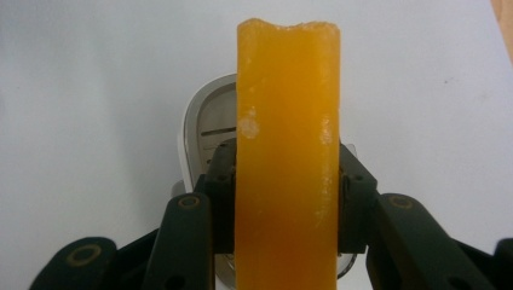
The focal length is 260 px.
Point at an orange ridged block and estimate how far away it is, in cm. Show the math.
Pixel: (289, 56)
Edge pixels: (237, 154), (337, 155)
Apparent size = √((337 − 237)² + (155 − 154)²) = 100 px
Physical size ≈ 2.8 cm
Distance from the camera = focal length × physical size / apparent size = 260 × 2.8 / 100 = 7.3 cm
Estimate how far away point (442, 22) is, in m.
0.203
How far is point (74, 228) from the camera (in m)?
0.188
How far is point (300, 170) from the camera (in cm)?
7.3
